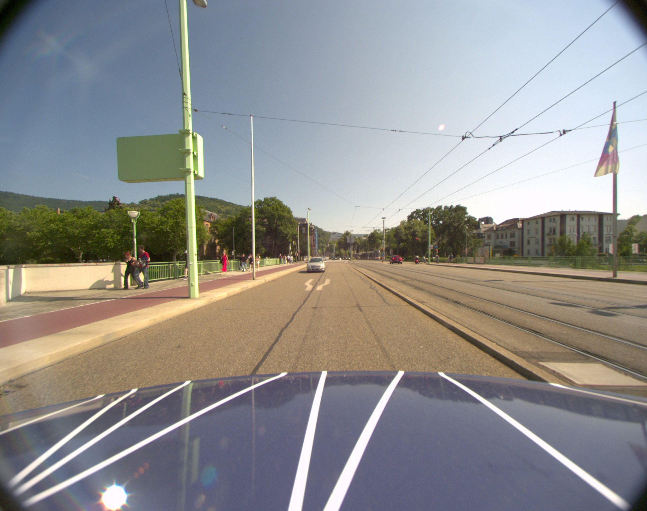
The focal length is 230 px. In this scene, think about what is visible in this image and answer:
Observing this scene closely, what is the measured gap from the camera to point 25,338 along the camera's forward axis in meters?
4.32

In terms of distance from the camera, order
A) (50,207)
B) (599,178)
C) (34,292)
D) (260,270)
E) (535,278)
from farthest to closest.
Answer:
(50,207)
(260,270)
(535,278)
(599,178)
(34,292)

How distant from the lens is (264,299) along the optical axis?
9095 millimetres

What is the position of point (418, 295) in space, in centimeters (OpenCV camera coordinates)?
(357, 142, 862)

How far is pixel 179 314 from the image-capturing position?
6.27m

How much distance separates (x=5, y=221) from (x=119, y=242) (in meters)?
25.3

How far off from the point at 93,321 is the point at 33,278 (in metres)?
6.01

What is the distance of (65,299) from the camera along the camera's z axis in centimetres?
809

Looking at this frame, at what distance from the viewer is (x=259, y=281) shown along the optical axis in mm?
14069

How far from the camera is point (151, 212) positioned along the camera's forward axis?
156 ft

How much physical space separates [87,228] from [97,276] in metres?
54.1

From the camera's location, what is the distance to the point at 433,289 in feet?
32.8

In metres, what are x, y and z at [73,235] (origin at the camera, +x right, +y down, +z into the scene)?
(-51.70, -4.53, 46.64)

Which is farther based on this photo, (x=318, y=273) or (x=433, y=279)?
(x=318, y=273)

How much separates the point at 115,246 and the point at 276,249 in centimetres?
3775

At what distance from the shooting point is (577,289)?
10.4 metres

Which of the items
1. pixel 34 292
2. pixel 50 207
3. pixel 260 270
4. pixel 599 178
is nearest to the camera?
pixel 34 292

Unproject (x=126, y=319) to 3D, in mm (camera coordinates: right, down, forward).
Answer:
(-4878, 1520, 5579)

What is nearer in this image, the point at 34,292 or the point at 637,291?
the point at 34,292

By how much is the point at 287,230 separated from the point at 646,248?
4837 inches

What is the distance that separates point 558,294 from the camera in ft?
27.8

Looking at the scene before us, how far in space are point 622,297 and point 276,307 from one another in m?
12.6

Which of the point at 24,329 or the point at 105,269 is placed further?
the point at 105,269
